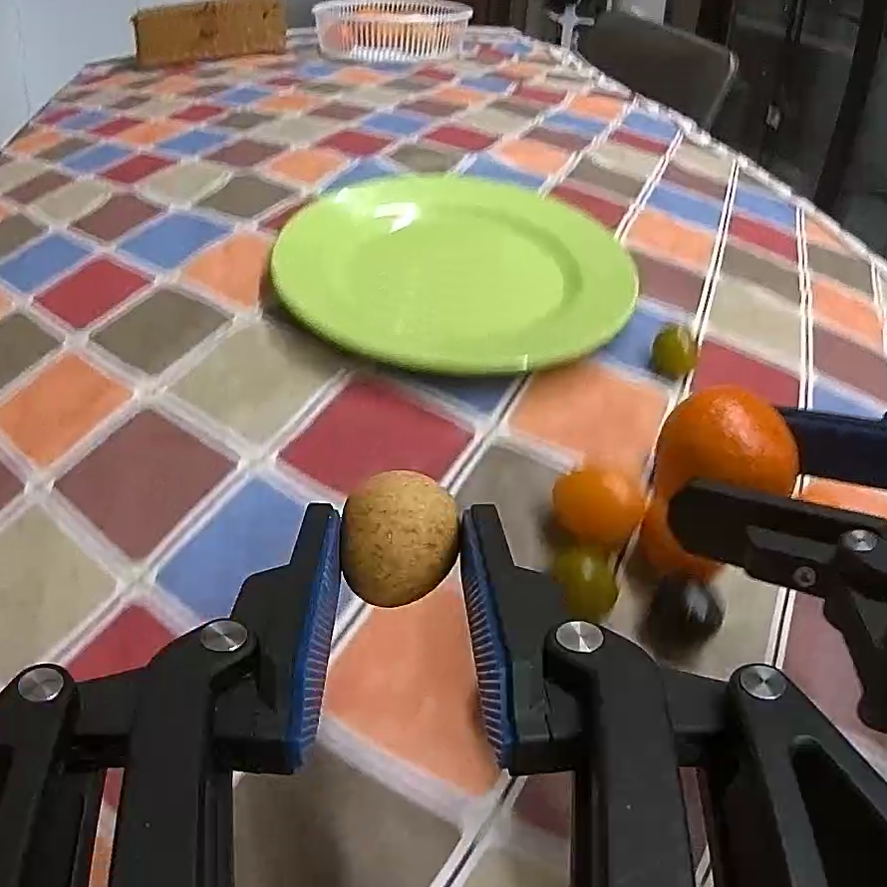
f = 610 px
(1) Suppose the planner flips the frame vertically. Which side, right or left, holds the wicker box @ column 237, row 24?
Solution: left
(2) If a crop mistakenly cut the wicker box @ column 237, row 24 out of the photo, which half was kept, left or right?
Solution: right
